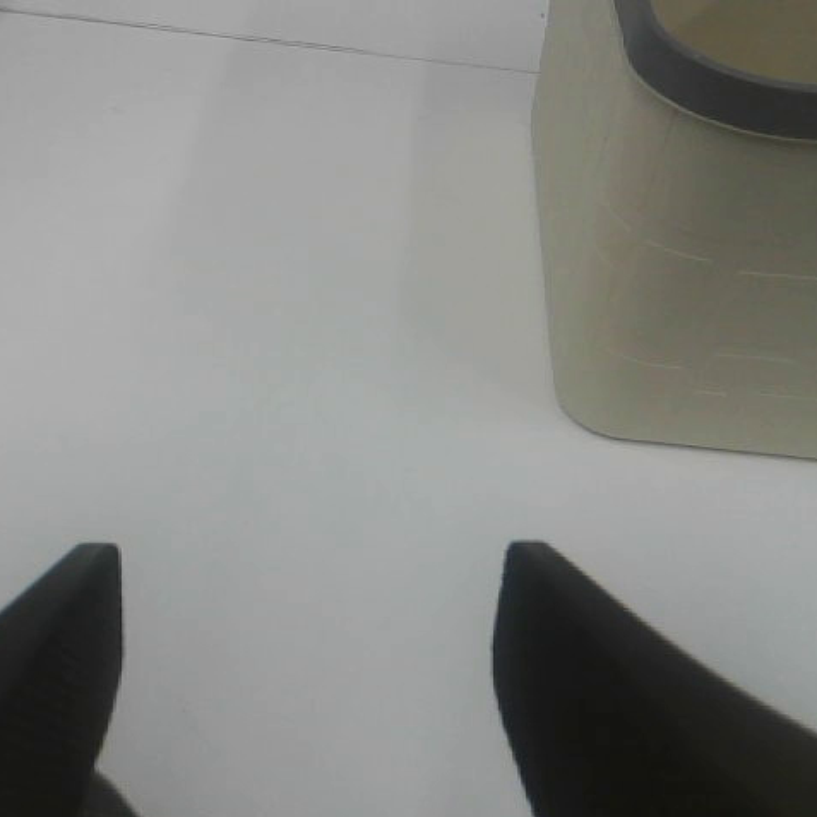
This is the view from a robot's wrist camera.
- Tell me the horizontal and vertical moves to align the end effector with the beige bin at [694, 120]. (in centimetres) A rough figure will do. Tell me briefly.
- Adjust 14 centimeters right and 5 centimeters up.
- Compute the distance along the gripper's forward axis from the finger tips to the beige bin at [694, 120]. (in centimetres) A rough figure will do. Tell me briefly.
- Approx. 21 centimeters.
